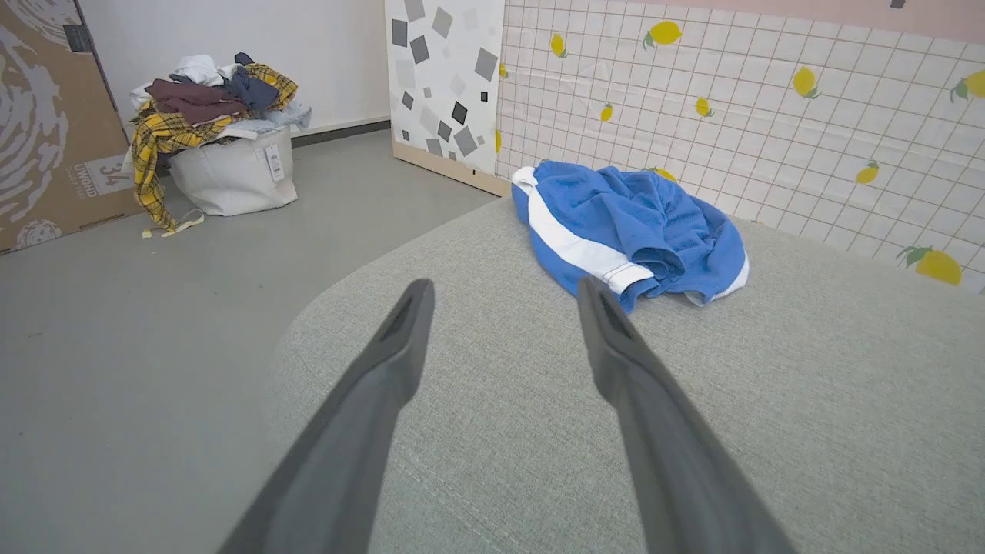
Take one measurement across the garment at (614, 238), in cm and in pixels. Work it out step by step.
Actual size ≈ 19.9 cm
Endpoints: (528, 230), (746, 252)
Size in pixels = √((746 − 528)² + (252 − 230)²) = 219 px
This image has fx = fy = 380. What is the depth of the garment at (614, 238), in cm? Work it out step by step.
Distance = focal length × actual size / size in pixels = 380 × 19.9 / 219 = 34.5 cm
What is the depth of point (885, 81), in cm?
66.3
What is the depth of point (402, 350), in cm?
8.5
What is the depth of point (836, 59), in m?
0.695
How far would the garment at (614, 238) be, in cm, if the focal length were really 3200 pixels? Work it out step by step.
Distance = focal length × actual size / size in pixels = 3200 × 19.9 / 219 = 290.8 cm
